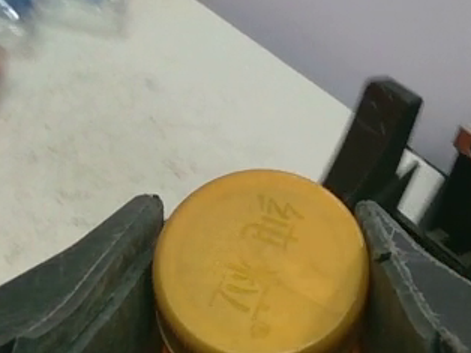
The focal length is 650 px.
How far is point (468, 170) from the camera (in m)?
0.238
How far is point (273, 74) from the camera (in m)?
0.810
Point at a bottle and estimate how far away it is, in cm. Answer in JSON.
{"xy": [261, 266], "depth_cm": 11.0}
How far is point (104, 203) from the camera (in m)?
0.576
